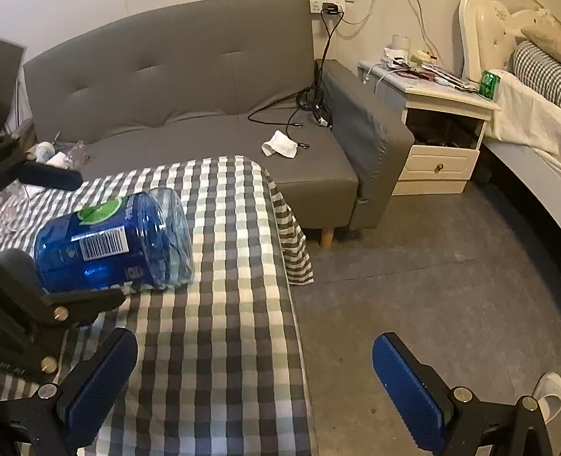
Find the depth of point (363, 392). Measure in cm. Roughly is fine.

57cm.

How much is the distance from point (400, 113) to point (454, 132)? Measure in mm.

438mm.

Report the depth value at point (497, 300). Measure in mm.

738mm.

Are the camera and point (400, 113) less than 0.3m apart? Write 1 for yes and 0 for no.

0

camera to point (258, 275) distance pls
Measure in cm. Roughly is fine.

20cm.

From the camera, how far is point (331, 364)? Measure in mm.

629mm.

